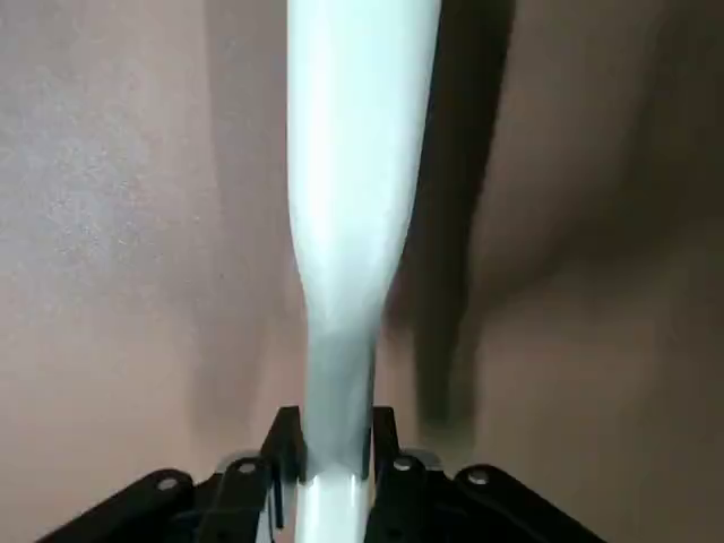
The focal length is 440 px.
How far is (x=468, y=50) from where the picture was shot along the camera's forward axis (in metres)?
0.160

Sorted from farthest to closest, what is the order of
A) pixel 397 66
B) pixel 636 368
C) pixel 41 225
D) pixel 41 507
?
pixel 41 507, pixel 636 368, pixel 41 225, pixel 397 66

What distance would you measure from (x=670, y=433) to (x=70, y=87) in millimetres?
320

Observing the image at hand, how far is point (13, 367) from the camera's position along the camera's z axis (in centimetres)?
21.0

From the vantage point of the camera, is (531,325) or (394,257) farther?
(531,325)

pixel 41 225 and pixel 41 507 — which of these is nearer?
pixel 41 225

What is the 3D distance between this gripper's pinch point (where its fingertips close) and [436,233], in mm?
88

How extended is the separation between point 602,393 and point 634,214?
0.092 m

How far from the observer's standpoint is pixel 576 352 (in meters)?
0.210

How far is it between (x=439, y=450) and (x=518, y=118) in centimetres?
16.8

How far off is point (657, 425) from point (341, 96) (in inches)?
9.08

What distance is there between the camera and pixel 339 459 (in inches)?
5.55

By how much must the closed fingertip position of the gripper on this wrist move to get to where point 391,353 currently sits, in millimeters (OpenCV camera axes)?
(22, -16, 54)

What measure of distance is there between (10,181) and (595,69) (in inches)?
9.23

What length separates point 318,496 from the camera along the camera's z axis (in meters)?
0.143

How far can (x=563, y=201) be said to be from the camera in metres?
0.182

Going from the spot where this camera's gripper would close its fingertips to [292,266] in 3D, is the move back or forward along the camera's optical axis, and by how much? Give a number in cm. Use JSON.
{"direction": "forward", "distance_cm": 3.7}

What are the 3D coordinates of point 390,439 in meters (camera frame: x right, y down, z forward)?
(0.008, 0.048, 0.125)

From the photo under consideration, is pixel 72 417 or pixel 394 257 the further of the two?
pixel 72 417

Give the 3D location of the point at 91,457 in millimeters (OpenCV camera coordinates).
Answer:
(-145, 98, 232)

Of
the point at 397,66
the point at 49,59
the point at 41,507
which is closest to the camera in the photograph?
the point at 397,66

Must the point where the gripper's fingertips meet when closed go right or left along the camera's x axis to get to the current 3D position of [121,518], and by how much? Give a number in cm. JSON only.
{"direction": "left", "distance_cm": 4.2}

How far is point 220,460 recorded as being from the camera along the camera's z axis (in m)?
0.234

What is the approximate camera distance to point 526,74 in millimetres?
163

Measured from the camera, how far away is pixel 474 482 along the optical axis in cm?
10.0

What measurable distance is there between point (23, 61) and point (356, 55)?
0.131 m

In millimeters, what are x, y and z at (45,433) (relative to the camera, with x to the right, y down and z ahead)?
(-165, 83, 225)
